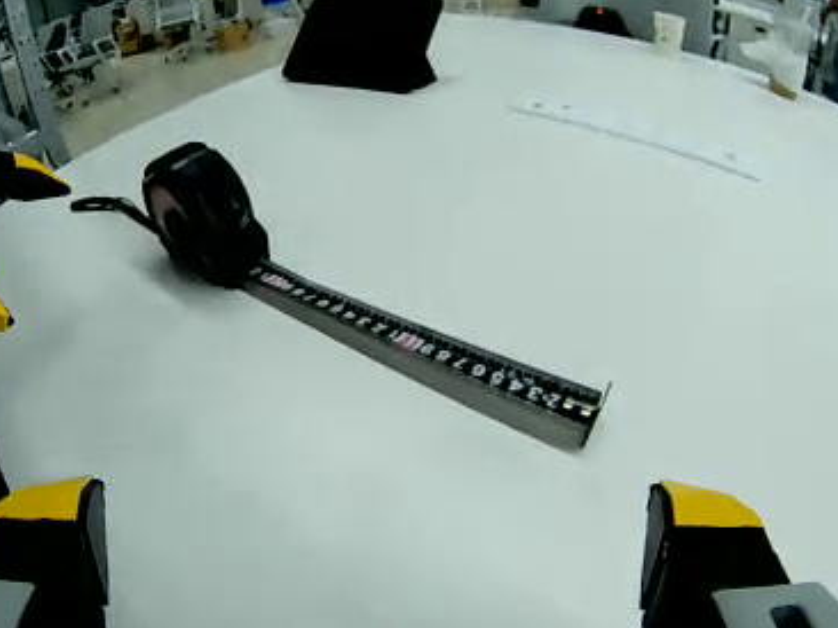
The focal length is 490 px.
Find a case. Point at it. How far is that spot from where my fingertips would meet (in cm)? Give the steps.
Where the fingertips would meet: pixel (390, 469), depth ≈ 12.5 cm
Case: pixel (204, 212), depth ≈ 28.7 cm
Forward = object depth - fingertip depth = 28.7 - 12.5 = 16.2 cm
Right of the fingertips ≈ -11.0 cm
Down from the fingertips ≈ -8.4 cm
Distance = √(forward² + right² + down²) = √(16.2² + (-11.0)² + (-8.4)²) = 21.3 cm
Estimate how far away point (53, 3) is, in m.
4.269
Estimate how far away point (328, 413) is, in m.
0.227
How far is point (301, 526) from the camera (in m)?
0.179
